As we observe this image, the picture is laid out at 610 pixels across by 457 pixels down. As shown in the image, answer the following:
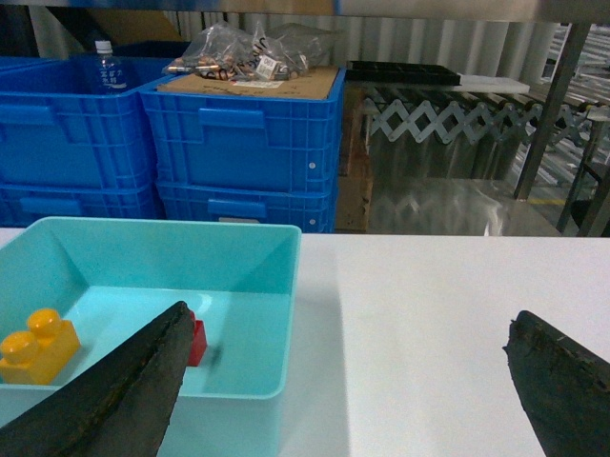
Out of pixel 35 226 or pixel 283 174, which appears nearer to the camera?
pixel 35 226

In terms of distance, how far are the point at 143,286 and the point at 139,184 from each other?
238 millimetres

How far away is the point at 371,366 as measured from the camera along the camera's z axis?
1.342 feet

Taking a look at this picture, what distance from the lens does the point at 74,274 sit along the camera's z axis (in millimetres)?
486

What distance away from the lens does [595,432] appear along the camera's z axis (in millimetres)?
73

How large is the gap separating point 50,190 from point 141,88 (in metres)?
0.236

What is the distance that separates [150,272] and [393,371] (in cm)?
31.7

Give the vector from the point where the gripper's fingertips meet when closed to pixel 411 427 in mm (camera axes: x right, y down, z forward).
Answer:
(84, 152, 249)

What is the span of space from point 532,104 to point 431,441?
1548 millimetres

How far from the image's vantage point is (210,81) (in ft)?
2.438

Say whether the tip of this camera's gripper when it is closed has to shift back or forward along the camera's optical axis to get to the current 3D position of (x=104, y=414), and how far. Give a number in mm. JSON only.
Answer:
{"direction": "back", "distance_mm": 35}

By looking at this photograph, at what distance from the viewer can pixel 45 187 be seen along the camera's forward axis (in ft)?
2.150

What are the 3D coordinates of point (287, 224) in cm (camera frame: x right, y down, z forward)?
(-4.1, -2.4, 69.0)

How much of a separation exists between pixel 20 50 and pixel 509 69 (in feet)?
6.862

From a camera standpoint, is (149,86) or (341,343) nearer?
(341,343)

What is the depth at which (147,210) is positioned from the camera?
0.691 metres

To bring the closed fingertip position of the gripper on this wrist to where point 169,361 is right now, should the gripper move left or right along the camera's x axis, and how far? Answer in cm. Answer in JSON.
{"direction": "left", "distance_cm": 4.0}

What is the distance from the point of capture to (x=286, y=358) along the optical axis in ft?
0.897

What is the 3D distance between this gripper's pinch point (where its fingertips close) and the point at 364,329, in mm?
367

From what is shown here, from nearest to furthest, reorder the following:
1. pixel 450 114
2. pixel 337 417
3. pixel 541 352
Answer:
1. pixel 541 352
2. pixel 337 417
3. pixel 450 114

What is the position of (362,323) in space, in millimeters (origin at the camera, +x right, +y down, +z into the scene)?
(63, 103, 463)

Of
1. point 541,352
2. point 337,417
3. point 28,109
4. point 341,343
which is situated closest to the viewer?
point 541,352

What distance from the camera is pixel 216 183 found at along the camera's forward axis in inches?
26.56

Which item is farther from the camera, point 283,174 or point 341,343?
point 283,174

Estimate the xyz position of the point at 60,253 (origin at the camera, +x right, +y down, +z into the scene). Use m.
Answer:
(-0.306, 0.019, 0.469)

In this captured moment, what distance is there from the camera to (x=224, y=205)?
2.202ft

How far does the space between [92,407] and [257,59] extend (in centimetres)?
81.7
